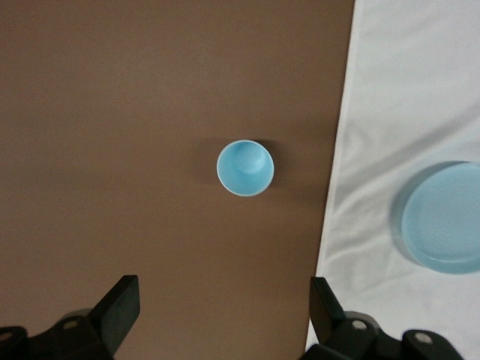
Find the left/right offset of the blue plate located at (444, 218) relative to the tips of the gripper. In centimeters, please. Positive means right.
33.1

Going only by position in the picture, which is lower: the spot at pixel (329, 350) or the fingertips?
the spot at pixel (329, 350)

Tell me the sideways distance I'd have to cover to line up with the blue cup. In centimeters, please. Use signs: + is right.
1.6

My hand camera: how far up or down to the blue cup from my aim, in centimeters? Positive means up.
6.0

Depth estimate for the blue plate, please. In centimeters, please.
45.8

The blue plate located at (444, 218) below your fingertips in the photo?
no

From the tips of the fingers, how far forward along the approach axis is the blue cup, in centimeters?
29.4

